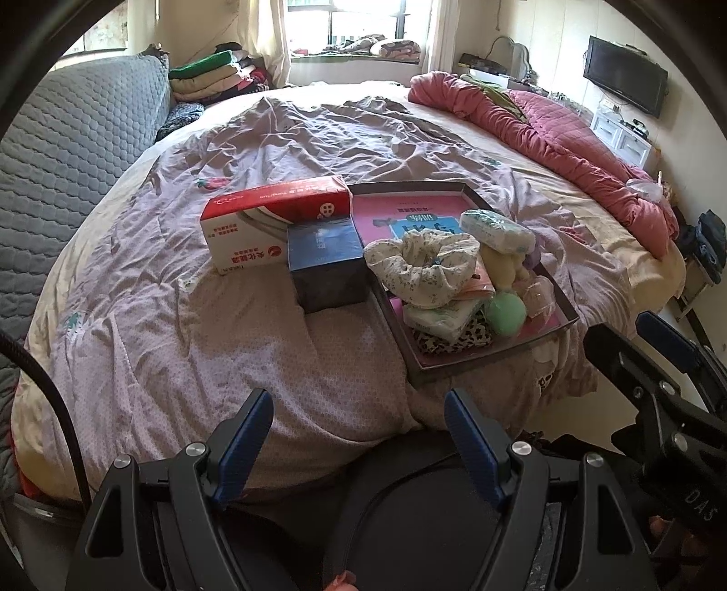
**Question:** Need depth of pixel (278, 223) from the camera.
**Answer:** Roughly 29.0 centimeters

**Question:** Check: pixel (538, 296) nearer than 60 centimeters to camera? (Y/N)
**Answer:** Y

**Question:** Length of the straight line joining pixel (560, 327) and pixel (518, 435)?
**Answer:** Roughly 15.9 centimeters

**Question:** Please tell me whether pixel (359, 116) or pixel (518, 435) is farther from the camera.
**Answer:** Pixel (359, 116)

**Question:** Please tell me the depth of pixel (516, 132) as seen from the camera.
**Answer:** Roughly 70.6 centimeters

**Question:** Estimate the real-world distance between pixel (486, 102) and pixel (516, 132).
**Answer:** Roughly 22.7 centimeters

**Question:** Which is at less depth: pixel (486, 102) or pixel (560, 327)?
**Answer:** Pixel (560, 327)

